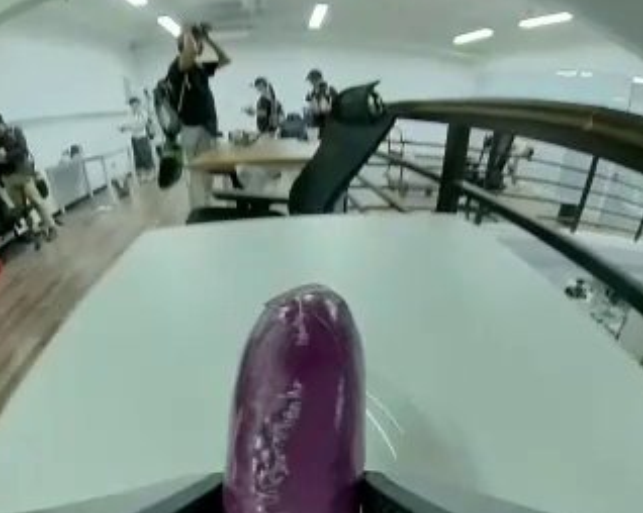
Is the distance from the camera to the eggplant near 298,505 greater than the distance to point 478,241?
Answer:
no
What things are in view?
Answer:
A shiny purple eggplant-like object, a white table, a black chair, metal railings, and several people in a bright room.
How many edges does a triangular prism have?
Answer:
A triangular prism has nine edges.
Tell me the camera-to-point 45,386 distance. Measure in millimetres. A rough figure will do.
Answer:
196 millimetres
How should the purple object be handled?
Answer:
Grip it gently but firmly around its sides, since its smooth, shiny surface could slip or bruise.
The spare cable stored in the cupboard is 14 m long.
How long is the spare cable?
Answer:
14 m
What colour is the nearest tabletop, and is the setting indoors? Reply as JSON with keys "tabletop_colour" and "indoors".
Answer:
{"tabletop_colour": "white", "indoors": true}
